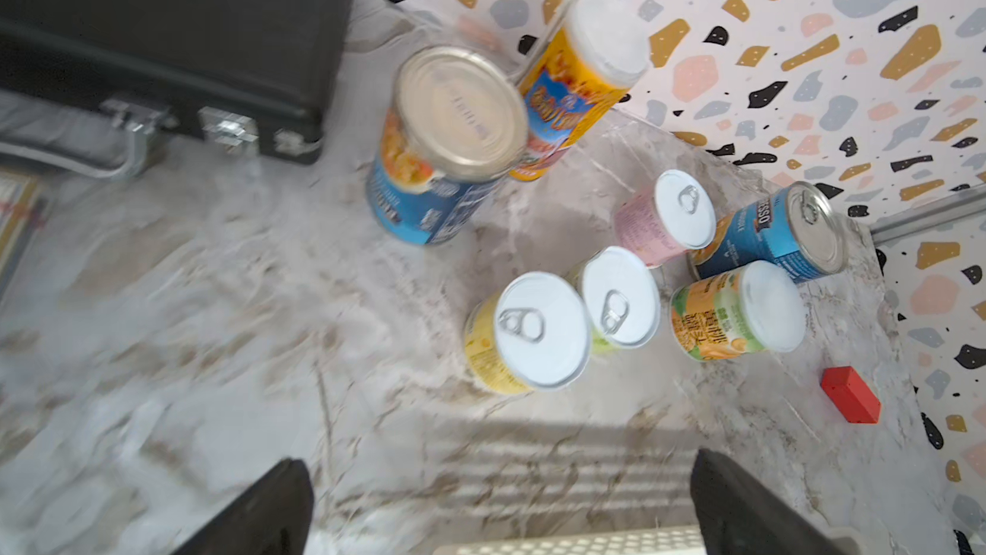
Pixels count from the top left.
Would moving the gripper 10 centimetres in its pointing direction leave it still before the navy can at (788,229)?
yes
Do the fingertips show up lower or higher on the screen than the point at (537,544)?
higher
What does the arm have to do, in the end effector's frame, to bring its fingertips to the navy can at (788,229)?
right by 252 millimetres; down by 56 millimetres; forward by 258 millimetres
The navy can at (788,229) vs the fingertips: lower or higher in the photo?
higher
